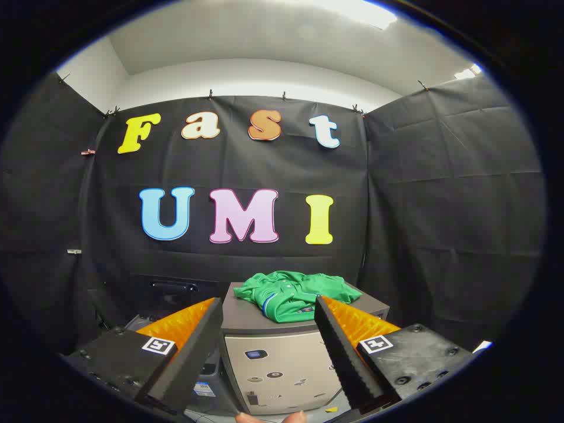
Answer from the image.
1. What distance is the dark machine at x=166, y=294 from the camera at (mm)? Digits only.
525
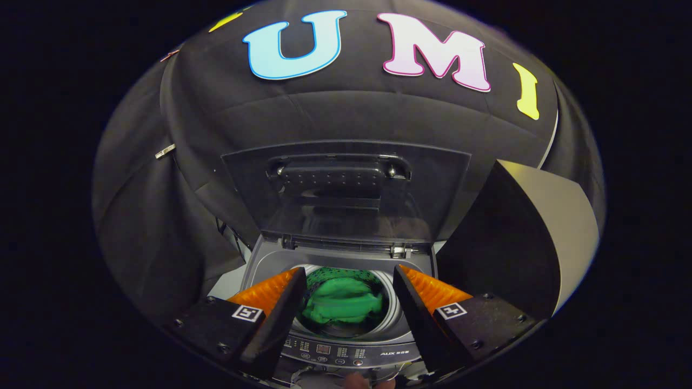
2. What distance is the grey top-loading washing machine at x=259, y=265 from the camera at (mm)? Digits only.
281
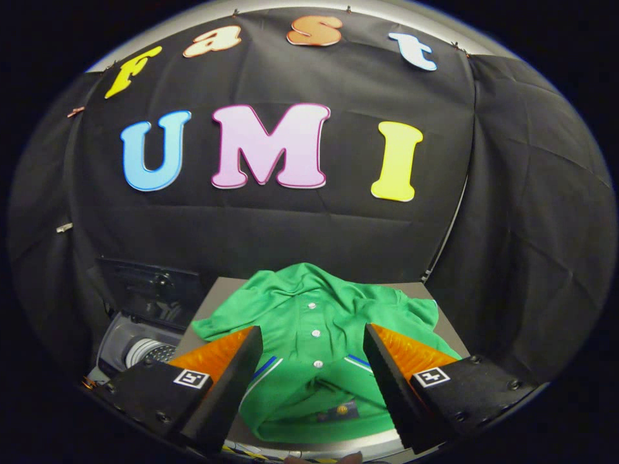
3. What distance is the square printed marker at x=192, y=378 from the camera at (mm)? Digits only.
58
